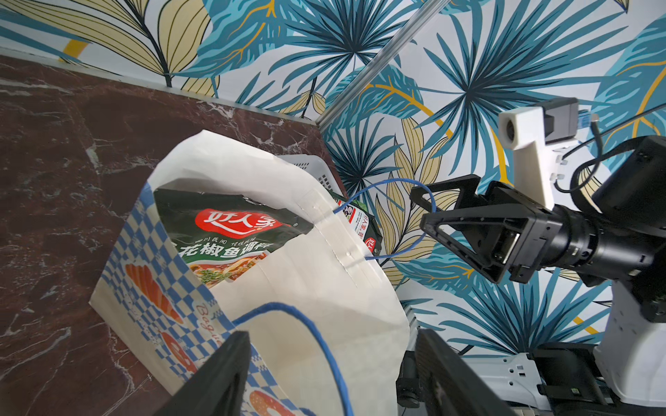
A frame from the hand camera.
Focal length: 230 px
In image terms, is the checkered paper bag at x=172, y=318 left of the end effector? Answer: yes
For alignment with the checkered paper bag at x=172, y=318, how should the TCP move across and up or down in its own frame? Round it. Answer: 0.14 meters to the left / 0.08 meters down
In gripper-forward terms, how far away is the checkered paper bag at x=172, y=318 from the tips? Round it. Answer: 0.07 meters
